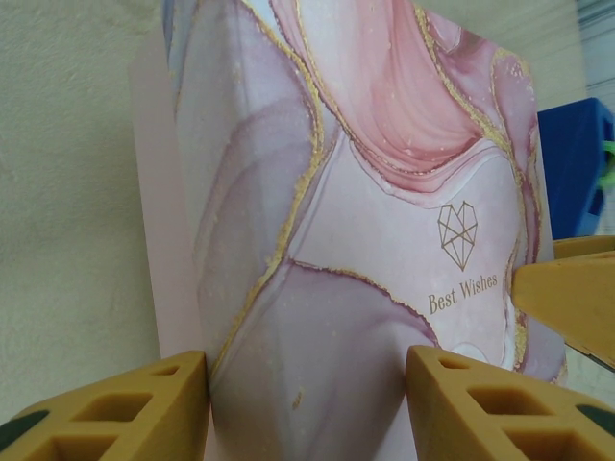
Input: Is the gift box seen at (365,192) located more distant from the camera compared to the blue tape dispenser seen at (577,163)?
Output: no
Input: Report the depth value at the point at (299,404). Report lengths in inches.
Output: roughly 2.8 in
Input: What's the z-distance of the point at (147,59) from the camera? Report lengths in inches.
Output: roughly 4.0 in
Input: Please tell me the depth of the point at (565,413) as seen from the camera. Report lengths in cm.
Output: roughly 6.0 cm
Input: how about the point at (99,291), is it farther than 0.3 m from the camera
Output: no
